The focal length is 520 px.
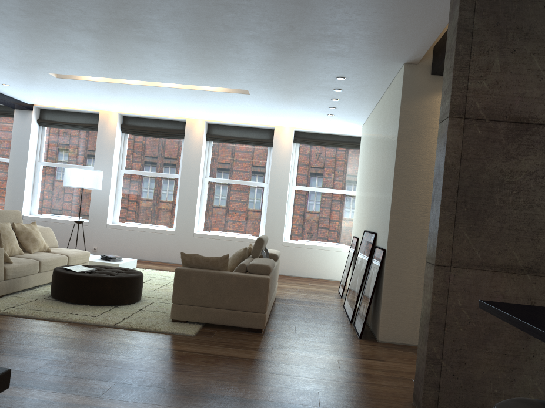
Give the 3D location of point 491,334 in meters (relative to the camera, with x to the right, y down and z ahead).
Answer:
(1.46, 0.88, 3.48)

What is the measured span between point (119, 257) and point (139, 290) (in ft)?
8.76

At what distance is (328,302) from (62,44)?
16.5 ft

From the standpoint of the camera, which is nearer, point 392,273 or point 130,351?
point 130,351

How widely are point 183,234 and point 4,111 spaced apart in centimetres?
475

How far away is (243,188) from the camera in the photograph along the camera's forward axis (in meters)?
11.0

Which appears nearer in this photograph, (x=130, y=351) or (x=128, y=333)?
(x=130, y=351)

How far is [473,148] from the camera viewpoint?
3510 millimetres

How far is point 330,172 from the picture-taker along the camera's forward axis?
10960mm

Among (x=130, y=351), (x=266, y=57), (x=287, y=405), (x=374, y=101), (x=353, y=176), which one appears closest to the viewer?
(x=287, y=405)

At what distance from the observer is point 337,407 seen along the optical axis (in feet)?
11.5

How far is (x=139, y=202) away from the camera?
1116cm

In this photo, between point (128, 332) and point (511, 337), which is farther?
point (128, 332)

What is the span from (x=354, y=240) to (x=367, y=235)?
1.62 m

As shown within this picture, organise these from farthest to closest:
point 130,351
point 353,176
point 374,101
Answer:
point 353,176
point 374,101
point 130,351

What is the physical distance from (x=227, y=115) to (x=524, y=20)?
6821 mm

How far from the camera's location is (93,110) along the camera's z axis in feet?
35.8

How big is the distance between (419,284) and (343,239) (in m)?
5.35

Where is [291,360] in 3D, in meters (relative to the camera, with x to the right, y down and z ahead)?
(0.16, 1.36, 4.53)

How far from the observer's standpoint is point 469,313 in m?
3.49

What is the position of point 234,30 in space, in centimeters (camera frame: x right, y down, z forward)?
(-37, -169, 508)

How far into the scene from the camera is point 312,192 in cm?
1093

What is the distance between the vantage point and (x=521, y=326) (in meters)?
2.11
